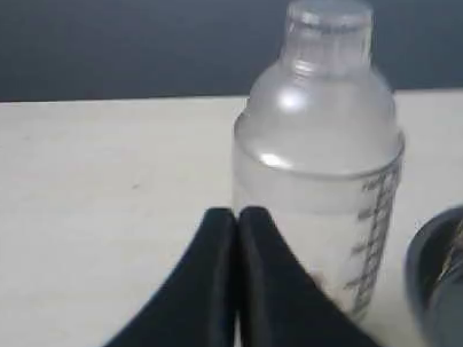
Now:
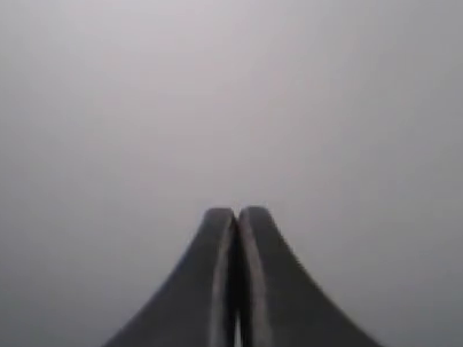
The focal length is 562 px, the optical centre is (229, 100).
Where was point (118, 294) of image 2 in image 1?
out of view
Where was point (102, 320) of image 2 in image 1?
out of view
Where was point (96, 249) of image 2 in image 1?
out of view
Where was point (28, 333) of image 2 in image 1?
out of view
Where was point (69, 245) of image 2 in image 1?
out of view
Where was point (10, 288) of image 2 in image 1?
out of view
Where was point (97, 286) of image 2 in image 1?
out of view
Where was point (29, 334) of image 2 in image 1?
out of view
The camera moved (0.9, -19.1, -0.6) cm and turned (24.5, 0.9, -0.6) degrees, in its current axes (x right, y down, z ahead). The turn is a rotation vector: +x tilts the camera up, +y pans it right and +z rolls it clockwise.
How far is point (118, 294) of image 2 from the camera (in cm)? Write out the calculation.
Same point in image 1: out of view, so can't triangulate
Estimated depth ≈ 87.5 cm
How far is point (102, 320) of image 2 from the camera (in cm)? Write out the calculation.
Same point in image 1: out of view, so can't triangulate
Estimated depth ≈ 87.6 cm
